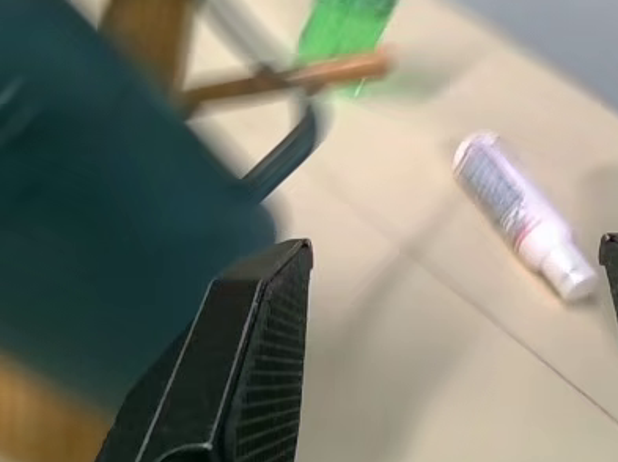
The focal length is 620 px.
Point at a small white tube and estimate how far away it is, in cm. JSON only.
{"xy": [537, 233], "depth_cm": 37.7}
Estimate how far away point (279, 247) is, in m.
0.09
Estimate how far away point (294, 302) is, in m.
0.09
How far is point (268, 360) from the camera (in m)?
0.07
